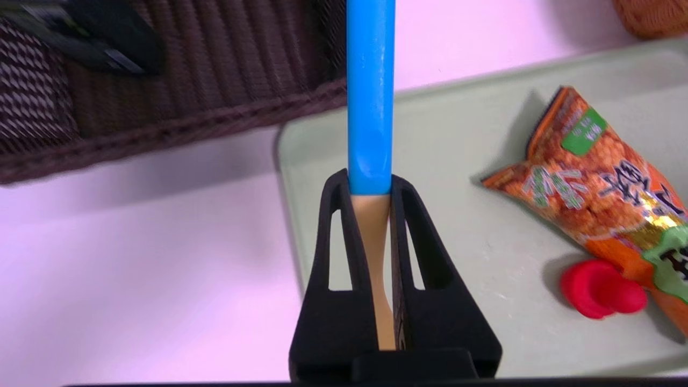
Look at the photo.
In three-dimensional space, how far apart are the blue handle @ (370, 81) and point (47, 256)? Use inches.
13.7 inches
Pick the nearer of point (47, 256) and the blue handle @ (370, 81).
The blue handle @ (370, 81)
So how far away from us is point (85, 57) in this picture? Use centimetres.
26.4 centimetres
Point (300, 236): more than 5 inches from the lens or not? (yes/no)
Yes
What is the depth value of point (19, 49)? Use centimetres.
26.8 centimetres
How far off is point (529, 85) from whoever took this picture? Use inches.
12.0 inches
